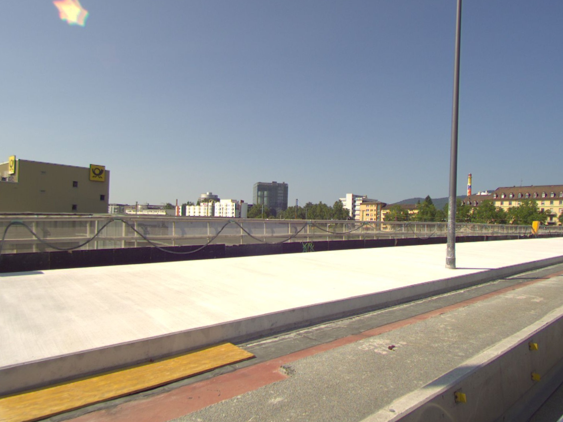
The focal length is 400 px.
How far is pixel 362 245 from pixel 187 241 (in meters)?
8.68

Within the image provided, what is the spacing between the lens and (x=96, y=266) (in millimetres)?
8791

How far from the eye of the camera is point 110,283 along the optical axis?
7001 mm

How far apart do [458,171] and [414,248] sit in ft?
20.3

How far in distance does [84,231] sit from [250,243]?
523 centimetres

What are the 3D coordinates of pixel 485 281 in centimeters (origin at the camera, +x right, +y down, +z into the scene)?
(535, 178, 1074)

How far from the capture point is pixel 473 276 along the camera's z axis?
1033 cm

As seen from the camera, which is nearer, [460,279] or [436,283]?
[436,283]

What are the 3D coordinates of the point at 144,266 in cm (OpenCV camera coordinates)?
(-324, 125, 919)

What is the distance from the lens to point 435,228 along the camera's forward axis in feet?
72.6

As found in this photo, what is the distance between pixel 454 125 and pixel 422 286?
16.4ft

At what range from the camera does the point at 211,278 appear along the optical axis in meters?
7.93

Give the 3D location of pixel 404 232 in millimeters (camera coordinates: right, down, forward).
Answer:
(5984, 1028, 19836)

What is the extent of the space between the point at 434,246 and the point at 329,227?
216 inches

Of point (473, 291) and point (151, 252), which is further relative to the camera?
point (151, 252)

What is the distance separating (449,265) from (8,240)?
10919mm

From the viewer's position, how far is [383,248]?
16278 millimetres

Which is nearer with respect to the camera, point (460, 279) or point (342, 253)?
point (460, 279)

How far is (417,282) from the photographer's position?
8.40 metres

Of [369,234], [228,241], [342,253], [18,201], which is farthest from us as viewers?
[18,201]

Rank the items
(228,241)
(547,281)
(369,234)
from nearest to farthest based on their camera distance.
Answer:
1. (547,281)
2. (228,241)
3. (369,234)

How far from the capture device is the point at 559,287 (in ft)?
30.6

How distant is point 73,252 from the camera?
9195mm
